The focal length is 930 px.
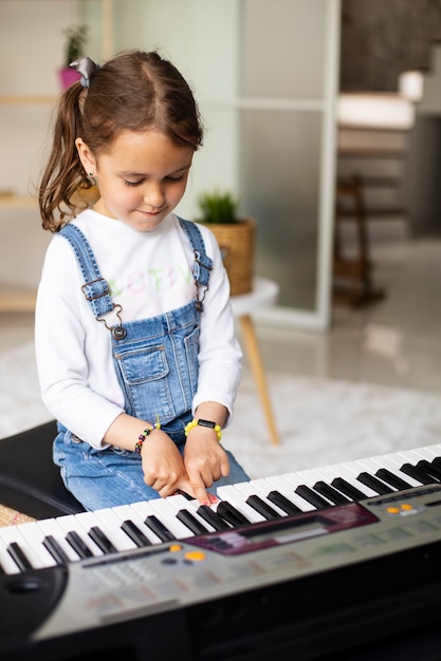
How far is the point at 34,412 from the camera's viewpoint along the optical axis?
3.30 meters

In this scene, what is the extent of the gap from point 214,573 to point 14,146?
4266 mm

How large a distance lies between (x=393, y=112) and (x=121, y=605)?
7.21 metres

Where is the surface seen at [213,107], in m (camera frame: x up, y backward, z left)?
(1.12, -4.68, 0.04)

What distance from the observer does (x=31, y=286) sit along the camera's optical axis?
16.6ft

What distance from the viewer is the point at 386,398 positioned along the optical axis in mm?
3494

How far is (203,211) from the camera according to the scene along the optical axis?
308cm

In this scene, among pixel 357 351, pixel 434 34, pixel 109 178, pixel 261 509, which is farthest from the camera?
pixel 434 34

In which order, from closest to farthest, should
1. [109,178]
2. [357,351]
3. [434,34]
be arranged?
[109,178] < [357,351] < [434,34]

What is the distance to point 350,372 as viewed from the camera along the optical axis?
155 inches

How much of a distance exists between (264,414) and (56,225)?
166cm

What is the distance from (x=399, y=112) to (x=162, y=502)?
6.92 metres

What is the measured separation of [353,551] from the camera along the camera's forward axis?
93cm

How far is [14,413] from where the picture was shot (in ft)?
10.8

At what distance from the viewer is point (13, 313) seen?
493cm

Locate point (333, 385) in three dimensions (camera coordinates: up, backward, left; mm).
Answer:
(-218, -3666, -444)

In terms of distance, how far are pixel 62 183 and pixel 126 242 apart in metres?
0.16

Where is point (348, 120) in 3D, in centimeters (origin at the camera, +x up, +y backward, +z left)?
(167, -743, -102)

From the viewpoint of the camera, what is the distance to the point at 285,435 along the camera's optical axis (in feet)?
10.2

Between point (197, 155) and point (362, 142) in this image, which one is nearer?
point (197, 155)

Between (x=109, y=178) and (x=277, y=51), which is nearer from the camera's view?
(x=109, y=178)

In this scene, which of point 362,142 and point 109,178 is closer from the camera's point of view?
point 109,178

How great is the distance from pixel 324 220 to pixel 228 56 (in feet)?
3.08
